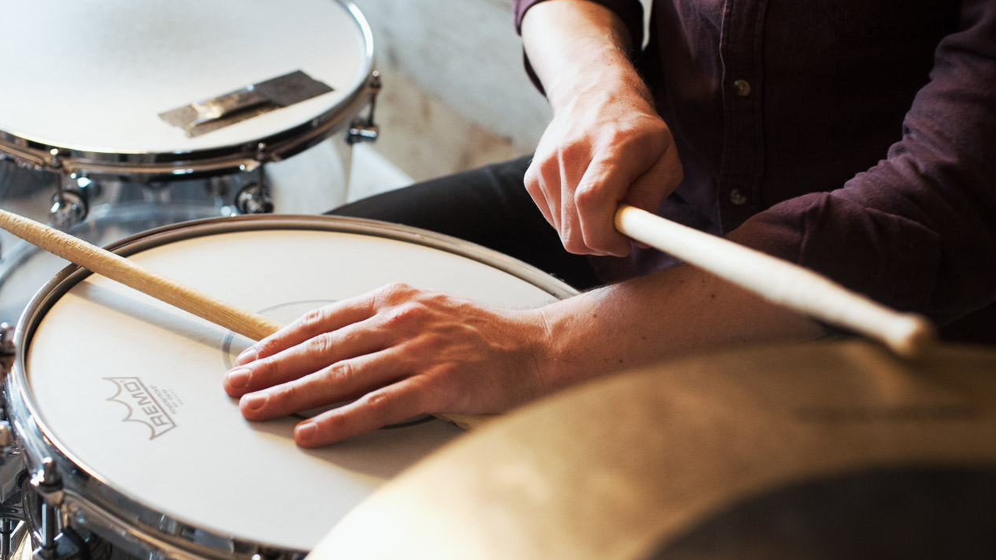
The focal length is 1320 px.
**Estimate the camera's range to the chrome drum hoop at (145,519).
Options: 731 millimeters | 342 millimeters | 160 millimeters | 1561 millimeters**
731 millimeters

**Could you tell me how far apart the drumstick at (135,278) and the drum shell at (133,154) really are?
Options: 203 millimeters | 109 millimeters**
203 millimeters

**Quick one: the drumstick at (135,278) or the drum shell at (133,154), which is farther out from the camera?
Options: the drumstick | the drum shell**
the drum shell

